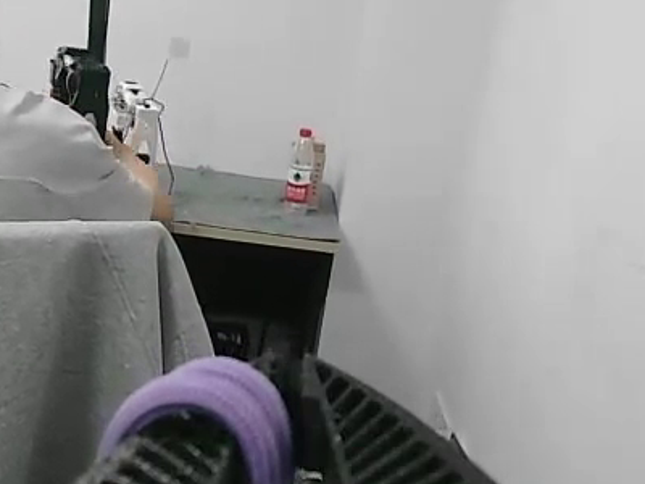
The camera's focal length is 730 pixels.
### Depth to the surface at [163, 249], please.
1) 0.74 metres
2) 0.43 metres
1

### What's the spatial distance between the surface at [323, 115] and the surface at [163, 249]?
1) 0.83 metres
2) 1.24 metres
3) 2.81 metres
4) 1.87 metres
2

### Tell me: the surface at [54, 299] or the surface at [305, 334], which is nearer the camera?
1) the surface at [54, 299]
2) the surface at [305, 334]
1

### Kindly provide the distance between the surface at [499, 249] and the surface at [460, 147].
1) 1.71 metres
2) 0.79 metres
3) 0.37 metres
4) 3.70 metres
3

